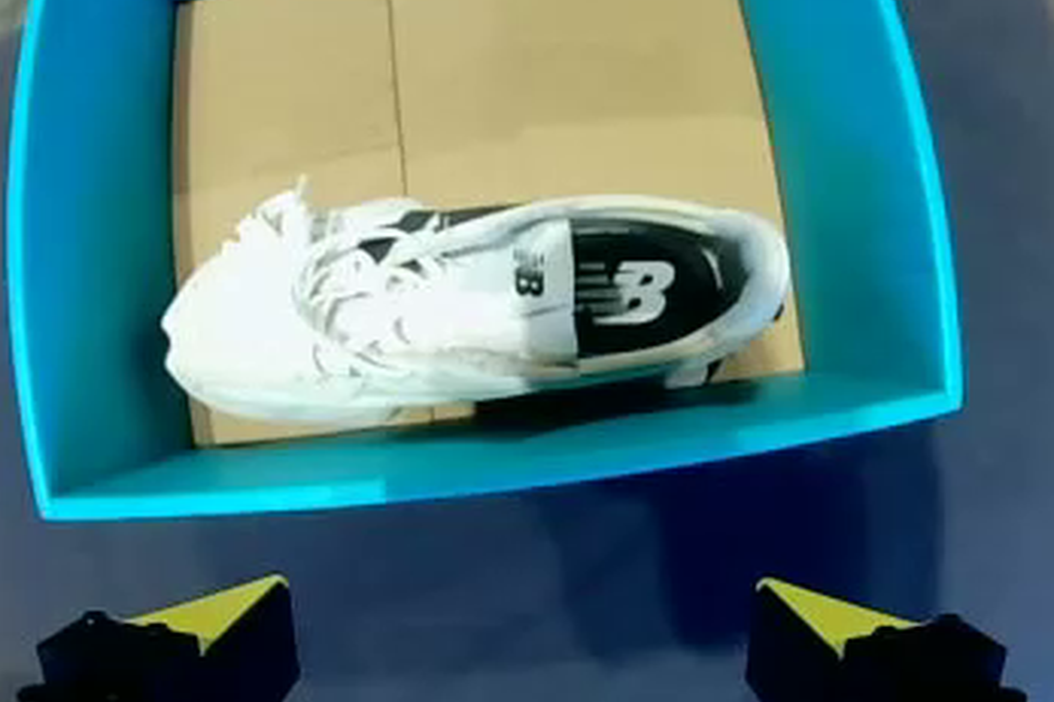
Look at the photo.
How wide is the white sneaker, for grasping purposes?
A) 0.072 m
B) 0.108 m
A
distance camera the white sneaker
A) 0.251 m
B) 0.352 m
A
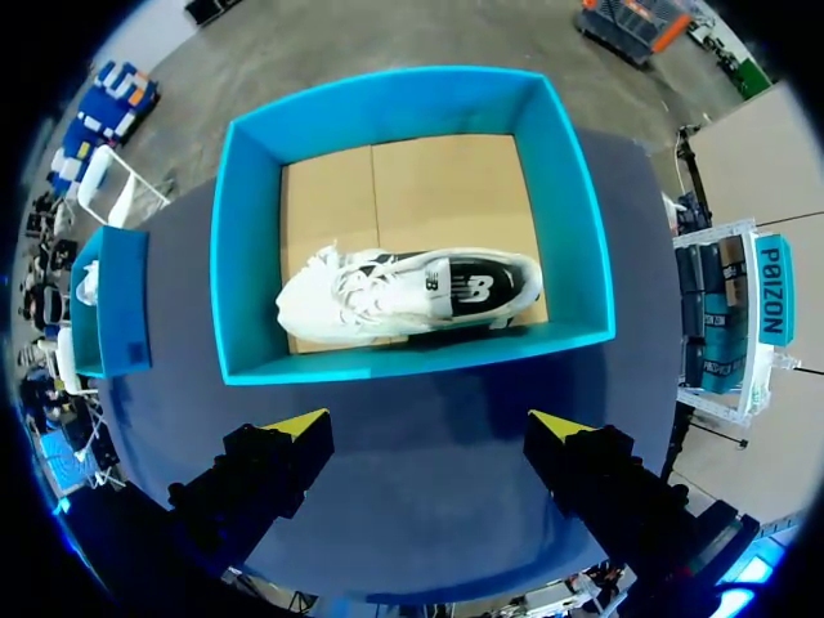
distance camera the box seen at (x=433, y=102)
A) 0.052 m
B) 0.253 m
C) 0.088 m
D) 0.149 m
B
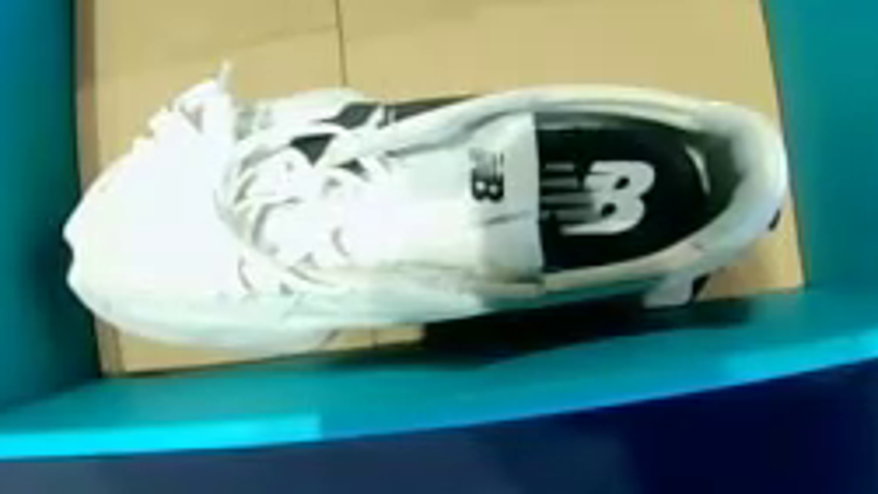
distance camera the shoe
A) 0.252 m
B) 0.554 m
A
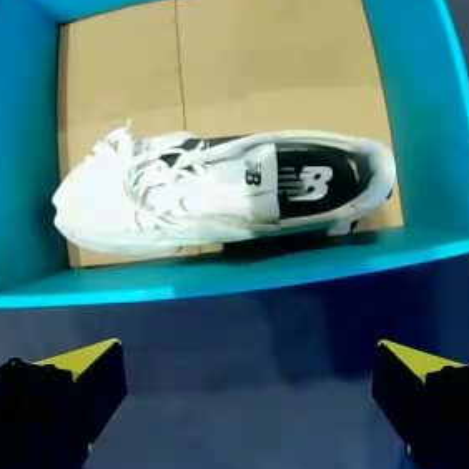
distance camera the white sneaker
A) 0.757 m
B) 0.436 m
C) 0.251 m
C
